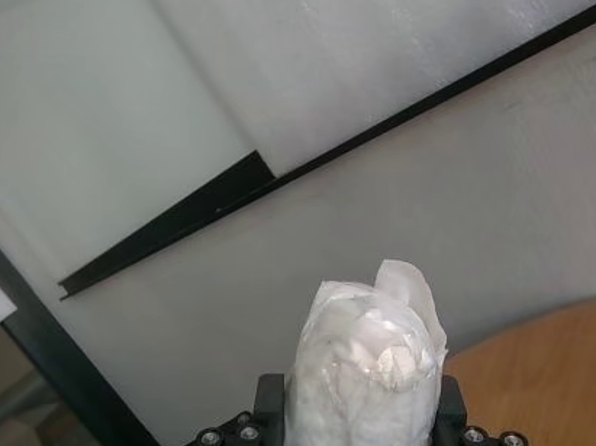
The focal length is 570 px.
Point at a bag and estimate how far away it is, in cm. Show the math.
Location: (370, 358)
Edge pixels: (289, 378), (436, 409)
Size in the image = sqrt((436 - 289)**2 + (409 - 378)**2) = 150 px
Physical size ~ 4.2 cm
Depth = focal length * physical size / size in the image = 570 * 4.2 / 150 = 16.0 cm
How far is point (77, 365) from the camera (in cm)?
212.4
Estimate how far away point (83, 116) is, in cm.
102.0
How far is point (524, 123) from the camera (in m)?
0.497
